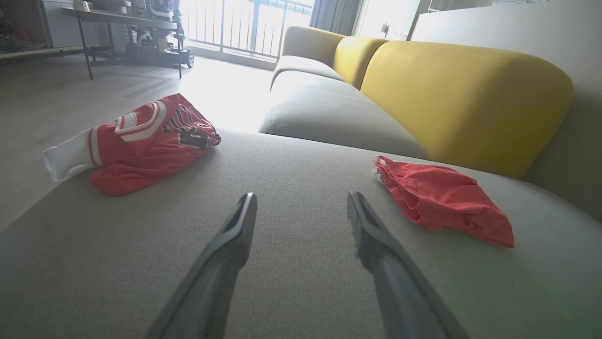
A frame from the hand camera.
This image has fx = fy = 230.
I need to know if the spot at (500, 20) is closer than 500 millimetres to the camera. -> No
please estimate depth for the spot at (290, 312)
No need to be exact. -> 20 centimetres
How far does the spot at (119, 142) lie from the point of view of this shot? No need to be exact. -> 28 centimetres
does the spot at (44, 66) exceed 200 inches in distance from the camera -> No
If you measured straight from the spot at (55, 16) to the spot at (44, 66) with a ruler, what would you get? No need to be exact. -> 40 centimetres
